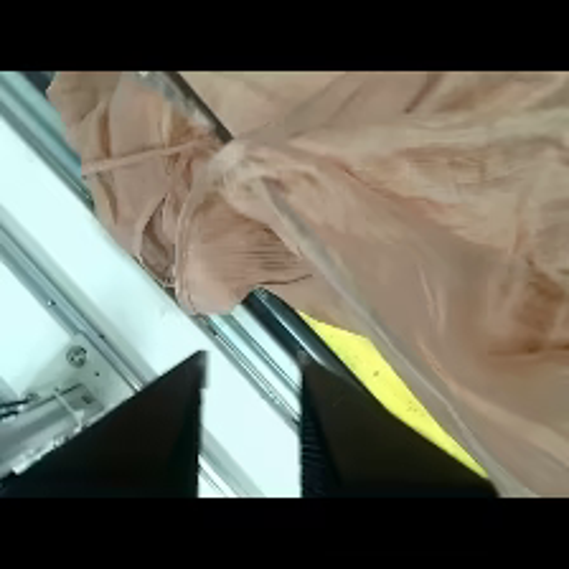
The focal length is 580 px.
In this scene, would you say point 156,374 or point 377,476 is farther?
point 156,374

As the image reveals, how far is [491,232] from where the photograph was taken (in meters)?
0.393

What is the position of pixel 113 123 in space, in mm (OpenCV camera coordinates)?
(-108, -155, 471)

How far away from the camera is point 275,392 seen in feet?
1.697

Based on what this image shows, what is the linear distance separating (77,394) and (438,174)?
0.381 metres

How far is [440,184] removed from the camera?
0.379m

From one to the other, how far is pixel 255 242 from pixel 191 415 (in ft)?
0.887

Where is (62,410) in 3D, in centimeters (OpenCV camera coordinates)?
(-16.7, 8.6, 52.8)

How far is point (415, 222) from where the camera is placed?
38.9 centimetres

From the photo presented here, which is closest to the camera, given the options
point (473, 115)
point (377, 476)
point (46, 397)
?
point (377, 476)

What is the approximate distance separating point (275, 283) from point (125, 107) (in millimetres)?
184

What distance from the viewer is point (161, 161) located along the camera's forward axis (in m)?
0.460

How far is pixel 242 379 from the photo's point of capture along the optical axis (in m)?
0.525

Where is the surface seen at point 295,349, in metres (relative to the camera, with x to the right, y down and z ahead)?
(0.043, 0.030, 0.507)

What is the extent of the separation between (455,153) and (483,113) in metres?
0.028

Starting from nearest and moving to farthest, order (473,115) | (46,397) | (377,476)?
(377,476) → (473,115) → (46,397)

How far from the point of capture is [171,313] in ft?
1.763

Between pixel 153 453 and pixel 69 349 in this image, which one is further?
pixel 69 349

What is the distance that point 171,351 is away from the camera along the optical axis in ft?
1.782

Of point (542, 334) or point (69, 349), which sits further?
point (69, 349)

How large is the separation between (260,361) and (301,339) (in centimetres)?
4.3

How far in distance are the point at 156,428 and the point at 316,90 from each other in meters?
0.329

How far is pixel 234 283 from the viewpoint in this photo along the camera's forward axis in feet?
1.353
